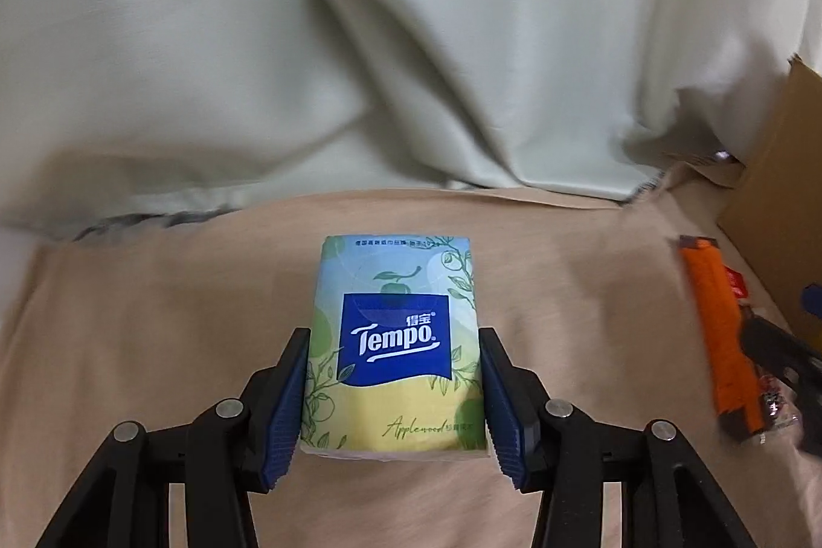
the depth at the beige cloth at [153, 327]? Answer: 15.8 centimetres
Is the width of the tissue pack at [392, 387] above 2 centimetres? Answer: yes
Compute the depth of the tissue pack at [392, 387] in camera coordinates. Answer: 9.4 centimetres
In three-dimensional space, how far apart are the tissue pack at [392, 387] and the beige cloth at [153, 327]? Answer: 13.9 centimetres
